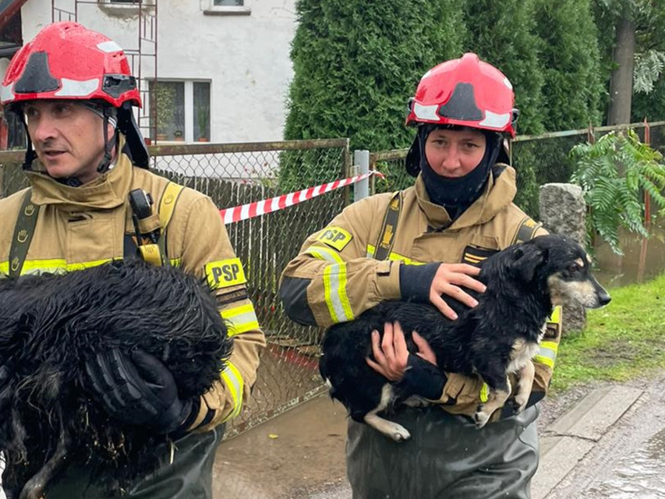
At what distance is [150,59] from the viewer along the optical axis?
64.5ft

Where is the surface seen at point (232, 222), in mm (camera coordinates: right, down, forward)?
(-700, -188, 5826)

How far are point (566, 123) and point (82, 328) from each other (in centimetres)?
1152

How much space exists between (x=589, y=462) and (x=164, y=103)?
16.1 metres

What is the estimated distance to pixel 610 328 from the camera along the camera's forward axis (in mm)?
8411

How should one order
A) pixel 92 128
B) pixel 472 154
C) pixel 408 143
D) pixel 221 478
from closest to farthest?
pixel 92 128
pixel 472 154
pixel 221 478
pixel 408 143

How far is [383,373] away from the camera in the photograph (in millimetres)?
2746

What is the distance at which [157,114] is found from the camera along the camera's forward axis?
19.5 metres

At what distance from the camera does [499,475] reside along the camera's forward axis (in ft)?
8.91

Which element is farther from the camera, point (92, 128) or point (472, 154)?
point (472, 154)

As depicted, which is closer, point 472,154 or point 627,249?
point 472,154

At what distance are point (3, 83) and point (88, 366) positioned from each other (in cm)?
92

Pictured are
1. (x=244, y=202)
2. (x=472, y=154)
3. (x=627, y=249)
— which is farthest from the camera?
(x=627, y=249)

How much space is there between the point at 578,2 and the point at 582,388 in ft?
25.0

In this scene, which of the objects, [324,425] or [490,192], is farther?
[324,425]

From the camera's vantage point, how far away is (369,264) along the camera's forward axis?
2.72m

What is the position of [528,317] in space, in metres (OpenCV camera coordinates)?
(0.62, 0.22, 2.68)

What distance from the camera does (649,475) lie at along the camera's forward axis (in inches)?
214

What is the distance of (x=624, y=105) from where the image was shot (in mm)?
15701

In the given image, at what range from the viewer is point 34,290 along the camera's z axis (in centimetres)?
202

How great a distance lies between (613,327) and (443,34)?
11.2ft

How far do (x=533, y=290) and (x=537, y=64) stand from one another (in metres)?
8.94

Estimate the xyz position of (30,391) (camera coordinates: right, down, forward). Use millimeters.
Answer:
(-698, 327, 1910)
